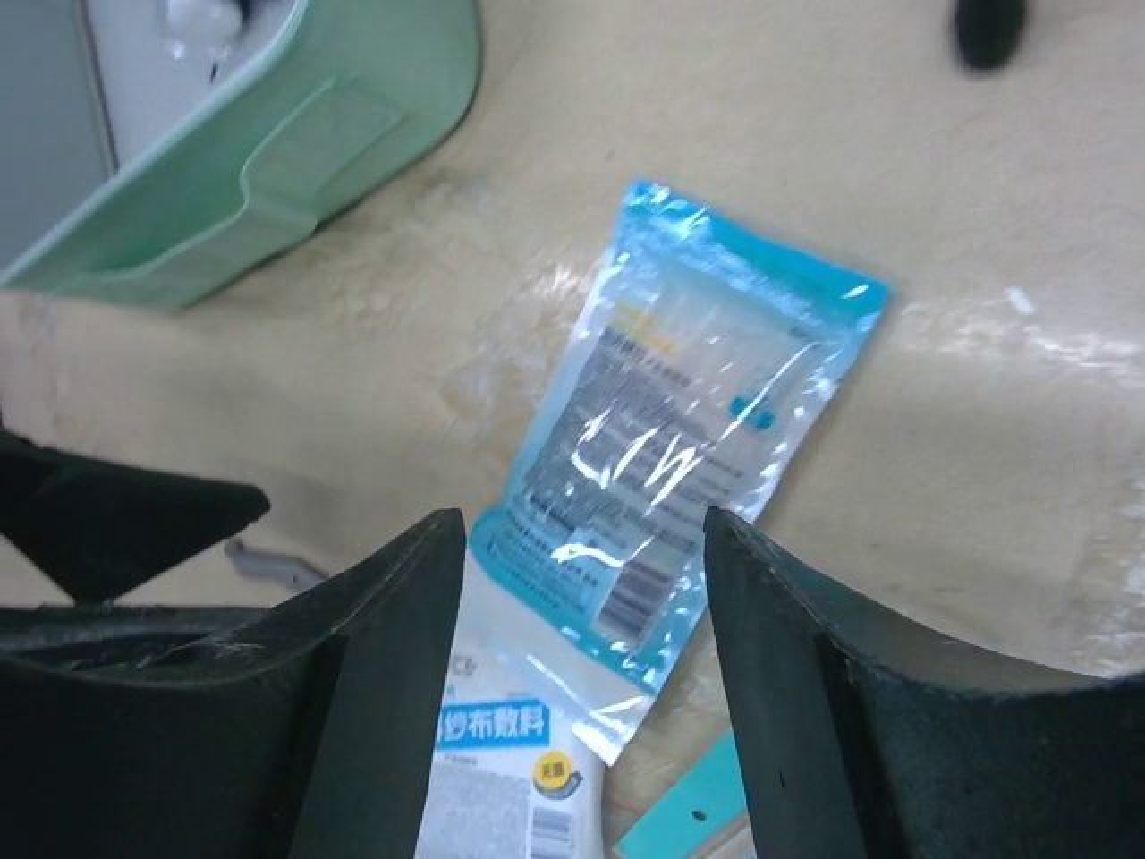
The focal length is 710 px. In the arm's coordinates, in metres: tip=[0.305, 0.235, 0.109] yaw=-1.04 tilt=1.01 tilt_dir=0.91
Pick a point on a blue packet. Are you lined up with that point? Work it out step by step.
Blue packet: pixel (712, 340)
Going straight down, the gripper lands at: (726, 502)
Error right in the picture ≈ -0.003 m
Error up in the picture ≈ 0.052 m
Picture right, in the arm's axes = (cos(yaw), sin(yaw)) = (cos(-1.04), sin(-1.04)) = (0.506, -0.862)
Picture up, in the arm's axes = (-sin(yaw), cos(yaw)) = (0.862, 0.506)
Move = error right × picture right + error up × picture up = -0.003 × (0.506, -0.862) + 0.052 × (0.862, 0.506) = (0.043, 0.029) m
Goal = tip + move = (0.305, 0.235) + (0.043, 0.029) = (0.348, 0.264) m
Length of the move = √(0.043² + 0.029²) = 0.052 m
Lined up (within 0.02 m)? 0.052 ≥ 0.02, so no
